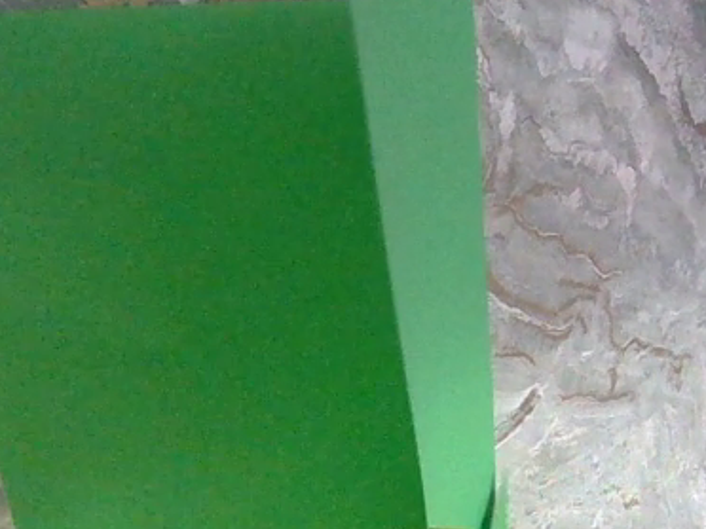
What's the range from the camera to the spot at pixel (188,484) in centimetres?
=> Around 9.2cm
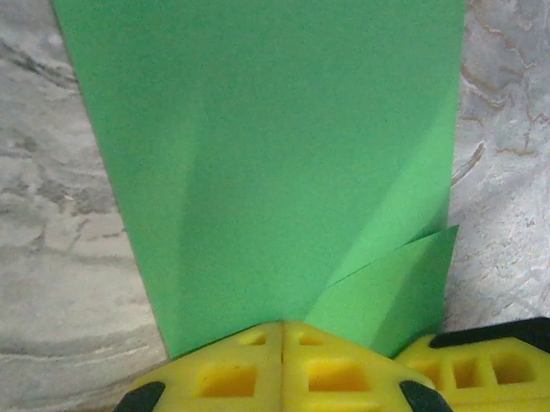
What's the range from the camera to the spot at pixel (466,396) in centimetres?
=> Around 10.6cm
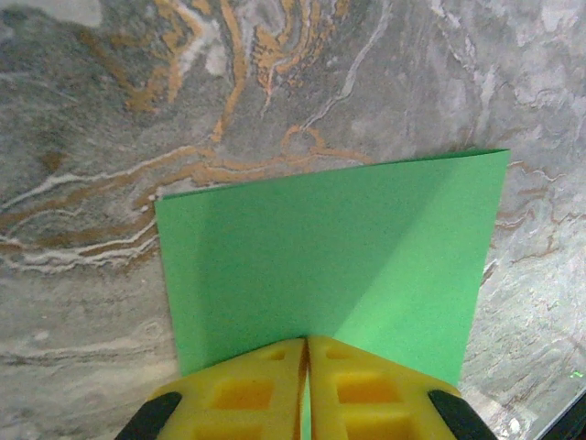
What's the range from the camera to the spot at pixel (401,278) in centimetres?
=> Around 10.2cm
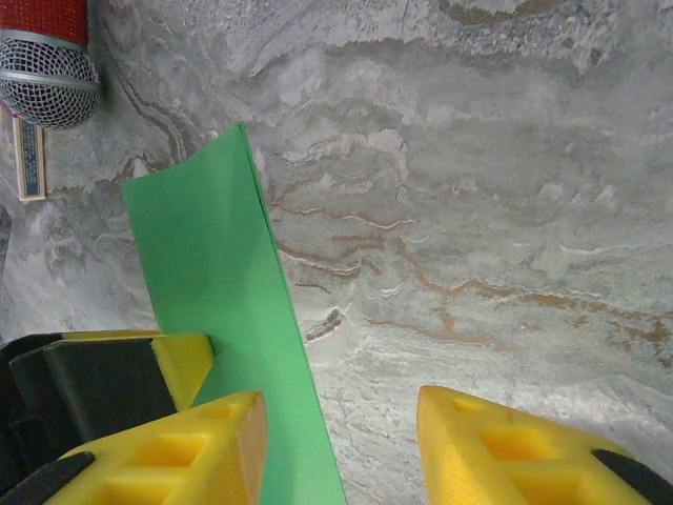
What's the range from the camera to the spot at pixel (649,135) in centimetres?
=> Around 8.7cm
